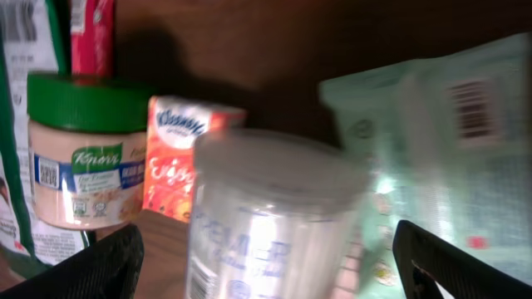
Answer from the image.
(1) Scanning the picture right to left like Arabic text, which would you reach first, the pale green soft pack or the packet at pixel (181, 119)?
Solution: the pale green soft pack
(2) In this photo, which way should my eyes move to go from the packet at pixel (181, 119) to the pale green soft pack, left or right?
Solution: right
